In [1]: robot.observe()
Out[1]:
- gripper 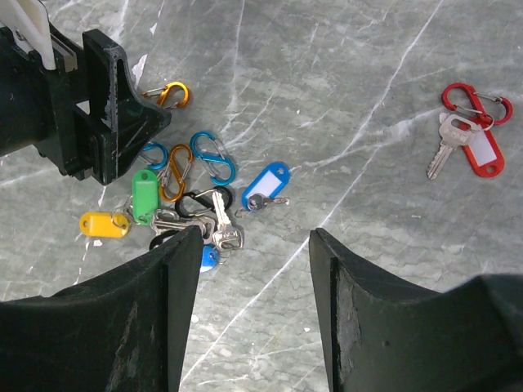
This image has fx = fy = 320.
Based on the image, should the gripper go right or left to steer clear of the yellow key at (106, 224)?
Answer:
Right
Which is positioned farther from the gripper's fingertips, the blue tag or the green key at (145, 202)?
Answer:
The green key
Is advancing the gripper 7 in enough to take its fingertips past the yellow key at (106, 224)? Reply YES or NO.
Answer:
YES
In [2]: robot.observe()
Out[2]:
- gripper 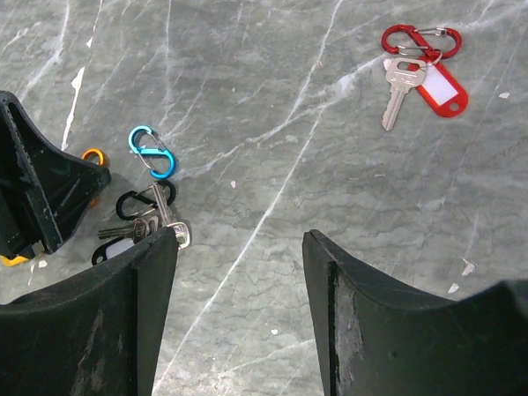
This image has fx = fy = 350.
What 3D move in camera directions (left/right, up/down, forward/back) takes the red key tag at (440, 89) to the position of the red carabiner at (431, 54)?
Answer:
Left by 0.2 in, up by 1.0 in, forward by 0.1 in
